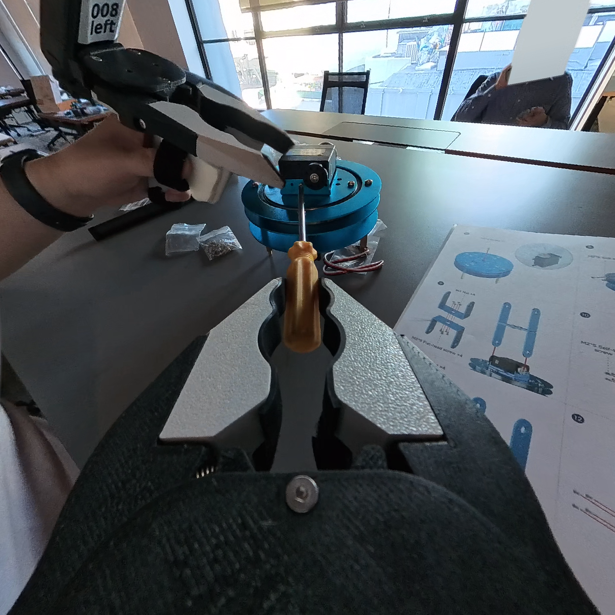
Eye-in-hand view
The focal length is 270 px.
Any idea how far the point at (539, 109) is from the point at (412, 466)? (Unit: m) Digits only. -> 2.306
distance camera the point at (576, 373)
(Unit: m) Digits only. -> 0.170
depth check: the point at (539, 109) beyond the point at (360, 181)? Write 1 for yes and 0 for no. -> 1
